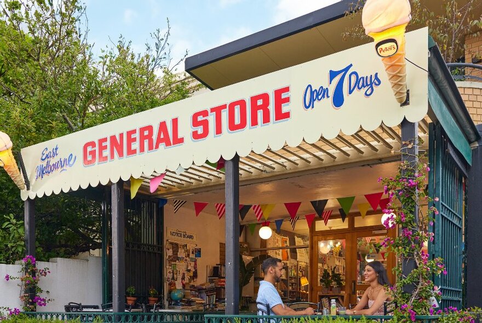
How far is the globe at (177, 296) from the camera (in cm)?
1085.9
